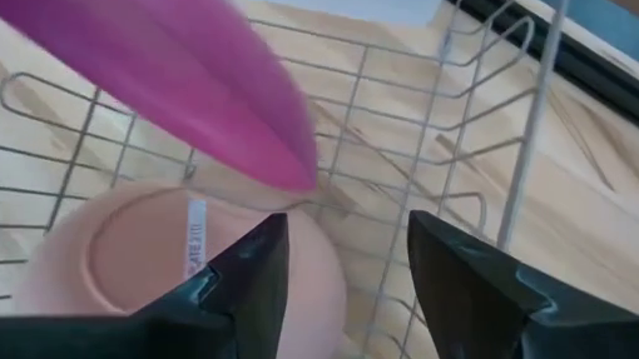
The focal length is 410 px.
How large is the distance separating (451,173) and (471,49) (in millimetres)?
107

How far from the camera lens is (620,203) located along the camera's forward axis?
31.6 cm

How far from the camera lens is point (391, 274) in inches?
12.99

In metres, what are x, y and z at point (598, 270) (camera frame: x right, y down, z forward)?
(0.210, 0.069, 0.313)

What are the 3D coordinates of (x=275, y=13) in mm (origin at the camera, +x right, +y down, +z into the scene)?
(-40, -150, 362)

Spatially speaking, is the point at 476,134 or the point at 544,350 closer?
the point at 544,350

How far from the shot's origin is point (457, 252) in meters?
0.081

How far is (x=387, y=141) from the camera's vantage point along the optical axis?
1.117ft

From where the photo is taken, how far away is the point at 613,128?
1.055ft

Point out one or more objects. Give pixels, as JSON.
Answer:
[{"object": "magenta plate", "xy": [158, 43]}]

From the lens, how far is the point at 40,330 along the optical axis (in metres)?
0.034

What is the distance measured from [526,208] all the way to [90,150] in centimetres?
38.0

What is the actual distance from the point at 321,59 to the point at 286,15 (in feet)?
0.175

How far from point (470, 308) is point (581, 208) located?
0.983ft

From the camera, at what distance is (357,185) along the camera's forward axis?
0.340 m

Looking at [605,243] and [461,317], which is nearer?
[461,317]

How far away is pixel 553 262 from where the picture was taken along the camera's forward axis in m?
0.317

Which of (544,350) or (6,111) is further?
(6,111)
